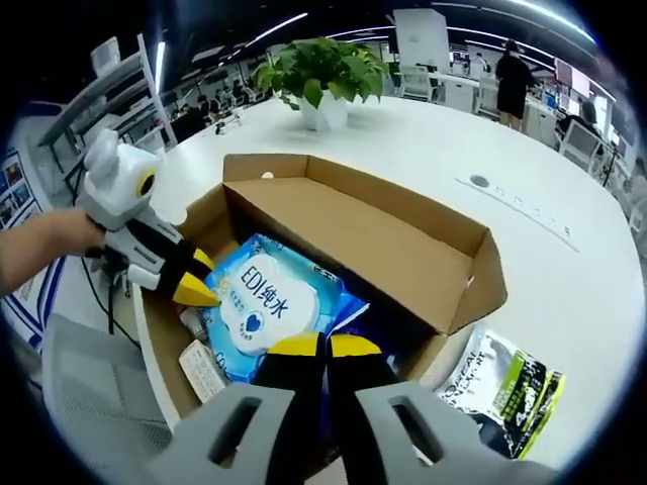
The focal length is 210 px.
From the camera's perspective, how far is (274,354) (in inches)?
3.19

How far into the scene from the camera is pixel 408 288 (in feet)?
0.413

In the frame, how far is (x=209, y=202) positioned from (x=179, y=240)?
7.5 centimetres

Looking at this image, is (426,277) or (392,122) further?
(392,122)

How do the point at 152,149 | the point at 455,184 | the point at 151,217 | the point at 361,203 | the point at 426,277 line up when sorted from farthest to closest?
the point at 152,149
the point at 455,184
the point at 361,203
the point at 151,217
the point at 426,277

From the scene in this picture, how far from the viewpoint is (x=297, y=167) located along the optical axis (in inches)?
13.43

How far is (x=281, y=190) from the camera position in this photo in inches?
10.46

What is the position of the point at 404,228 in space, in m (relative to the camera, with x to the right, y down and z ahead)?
(0.092, -0.011, 0.231)

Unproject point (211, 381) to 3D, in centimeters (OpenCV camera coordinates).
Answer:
(-8.1, 10.3, 11.2)

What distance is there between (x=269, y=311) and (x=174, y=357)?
100mm

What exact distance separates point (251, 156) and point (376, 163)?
241 millimetres

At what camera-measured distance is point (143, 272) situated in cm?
13.2

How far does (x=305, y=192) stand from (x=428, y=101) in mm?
3147

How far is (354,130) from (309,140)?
0.130 m

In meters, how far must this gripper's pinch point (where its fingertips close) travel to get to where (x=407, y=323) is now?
0.042

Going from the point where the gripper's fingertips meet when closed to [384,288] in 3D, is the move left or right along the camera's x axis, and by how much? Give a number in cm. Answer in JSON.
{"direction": "right", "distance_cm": 2.5}

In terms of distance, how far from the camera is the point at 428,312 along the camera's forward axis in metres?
0.107

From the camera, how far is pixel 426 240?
0.214m

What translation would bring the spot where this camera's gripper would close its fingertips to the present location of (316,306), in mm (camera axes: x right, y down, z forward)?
(-16, -10, 11)

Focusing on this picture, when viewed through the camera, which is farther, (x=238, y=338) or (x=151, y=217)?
(x=151, y=217)

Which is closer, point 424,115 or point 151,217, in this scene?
point 151,217

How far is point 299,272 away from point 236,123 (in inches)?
43.55

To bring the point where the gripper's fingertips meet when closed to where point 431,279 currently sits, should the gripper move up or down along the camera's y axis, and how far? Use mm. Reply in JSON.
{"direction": "up", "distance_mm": 25}

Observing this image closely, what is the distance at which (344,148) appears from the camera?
18.34 inches

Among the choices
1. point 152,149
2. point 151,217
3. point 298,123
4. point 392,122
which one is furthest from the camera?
point 152,149

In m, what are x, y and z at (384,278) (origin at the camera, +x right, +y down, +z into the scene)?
(0.039, 0.025, 0.132)

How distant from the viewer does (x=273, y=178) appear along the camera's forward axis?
1.039 feet
